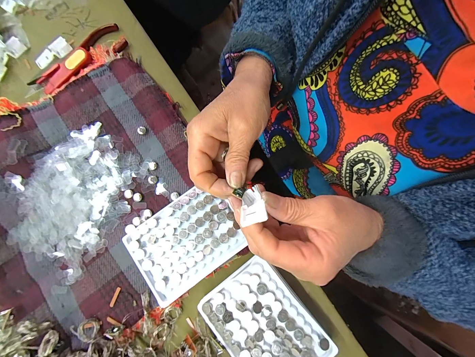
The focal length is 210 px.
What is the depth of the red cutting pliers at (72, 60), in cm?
30.4
